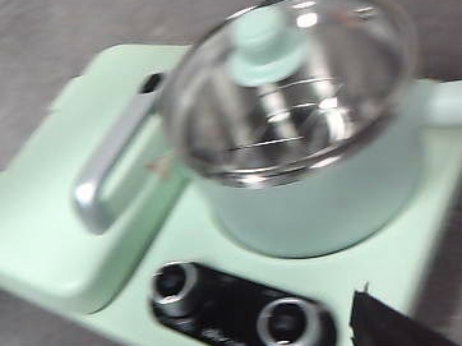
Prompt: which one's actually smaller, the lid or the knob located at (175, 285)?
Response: The knob

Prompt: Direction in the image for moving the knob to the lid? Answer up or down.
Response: Up

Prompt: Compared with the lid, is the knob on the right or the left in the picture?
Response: Left

